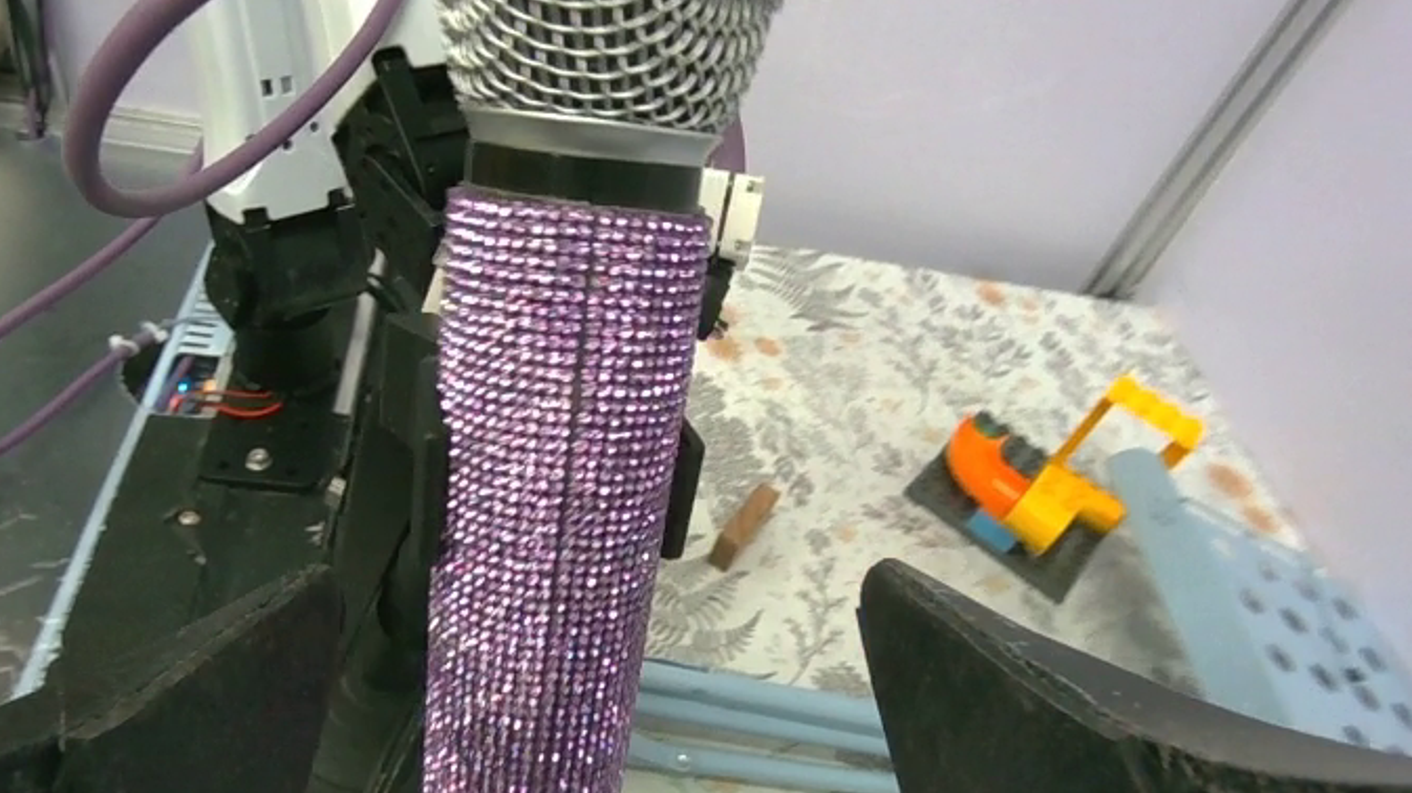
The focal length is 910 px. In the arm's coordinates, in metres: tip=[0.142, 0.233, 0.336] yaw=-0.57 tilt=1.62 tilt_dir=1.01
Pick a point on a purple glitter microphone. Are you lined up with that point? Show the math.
Purple glitter microphone: at (601, 43)
Going straight down, the gripper lands at: (601, 579)
Offset right in the image: about -0.012 m
Offset up in the image: about 0.032 m
Image right, in the arm's axes = (cos(yaw), sin(yaw)) = (cos(-0.57), sin(-0.57)) = (0.842, -0.540)
Image up, in the arm's axes = (-sin(yaw), cos(yaw)) = (0.540, 0.842)
Move = offset right * image right + offset up * image up = -0.012 * (0.842, -0.540) + 0.032 * (0.540, 0.842) = (0.007, 0.033) m
Goal = tip + move = (0.142, 0.233) + (0.007, 0.033) = (0.149, 0.266) m
Length of the move = sqrt(0.007^2 + 0.033^2) = 0.034 m
Lined up (within 0.02 m)? 0.034 >= 0.02, so no
